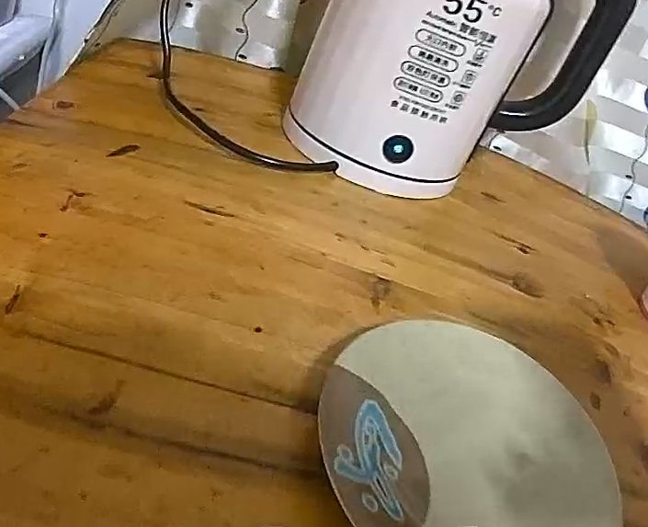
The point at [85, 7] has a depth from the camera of 518 millimetres.
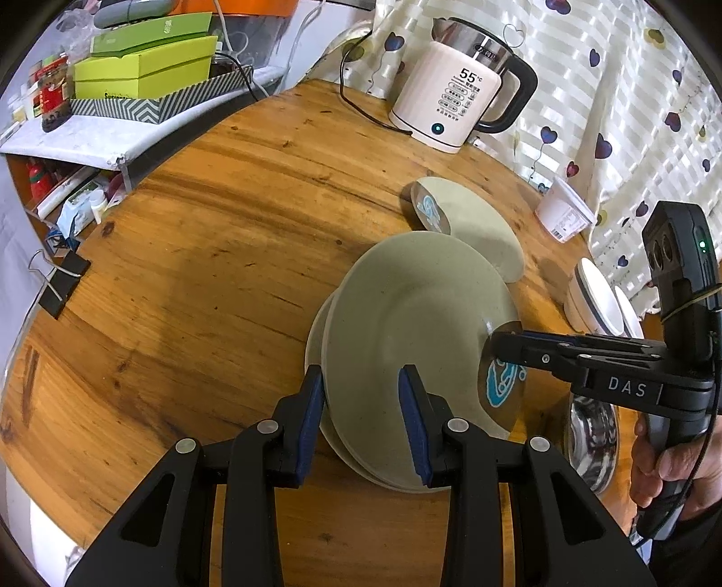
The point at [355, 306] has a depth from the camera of 132 millimetres.
